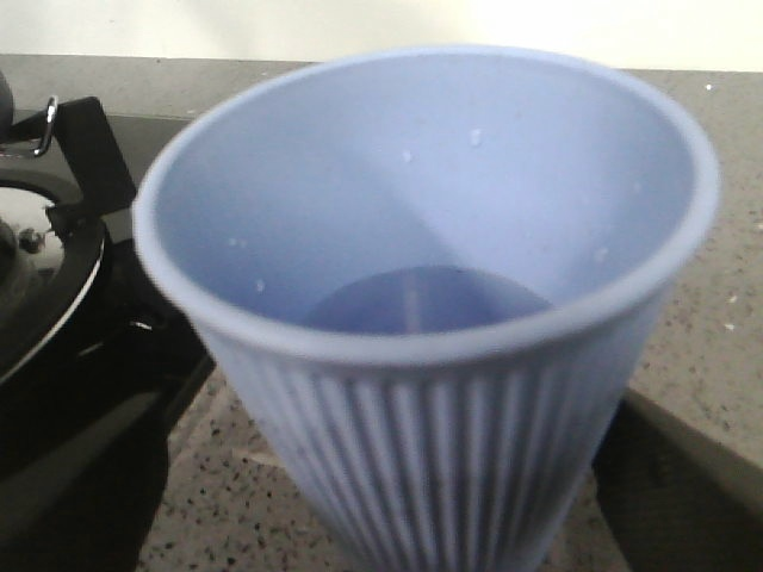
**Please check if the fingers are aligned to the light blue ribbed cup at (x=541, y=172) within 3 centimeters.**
No.

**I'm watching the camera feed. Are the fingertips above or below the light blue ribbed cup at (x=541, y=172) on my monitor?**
Below.

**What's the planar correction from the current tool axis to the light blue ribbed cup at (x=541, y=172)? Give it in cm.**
Right 3.0 centimeters; up 4.9 centimeters.

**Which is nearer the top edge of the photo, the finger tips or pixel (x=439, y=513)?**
The finger tips.

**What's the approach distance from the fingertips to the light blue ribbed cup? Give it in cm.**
1.6 centimeters.

